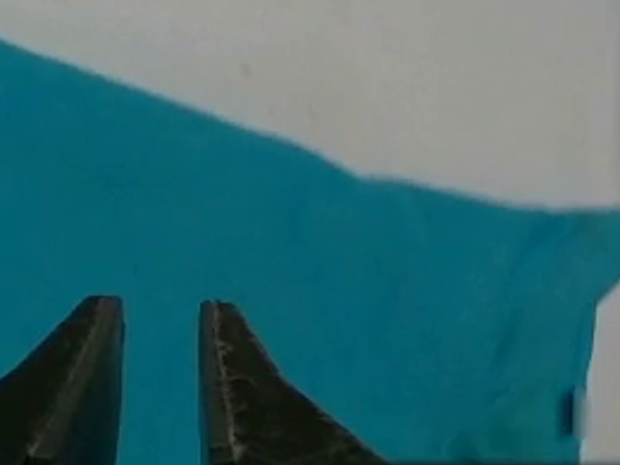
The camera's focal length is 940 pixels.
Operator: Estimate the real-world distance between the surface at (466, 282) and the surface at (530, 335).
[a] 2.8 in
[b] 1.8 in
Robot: [a]
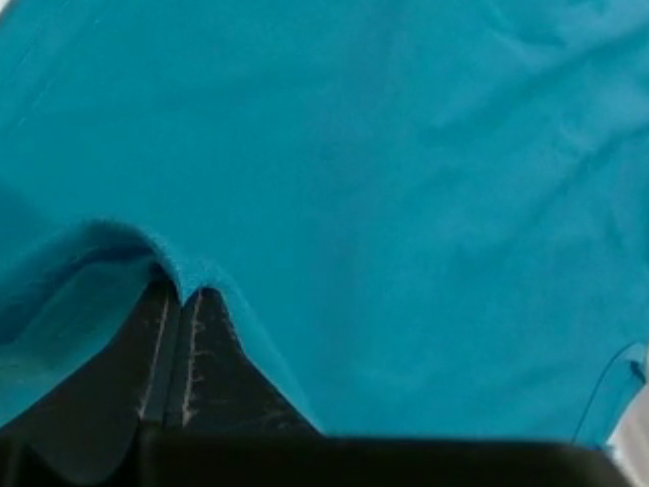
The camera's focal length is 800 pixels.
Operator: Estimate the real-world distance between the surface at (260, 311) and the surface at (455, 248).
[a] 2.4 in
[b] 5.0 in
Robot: [b]
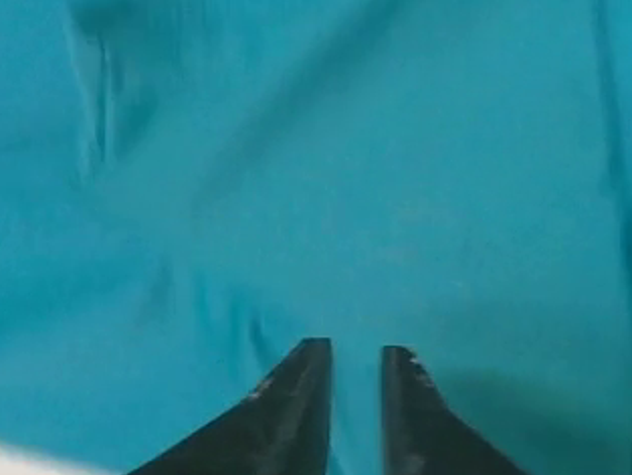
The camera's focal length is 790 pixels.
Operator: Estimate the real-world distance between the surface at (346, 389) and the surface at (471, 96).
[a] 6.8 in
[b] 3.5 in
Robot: [b]
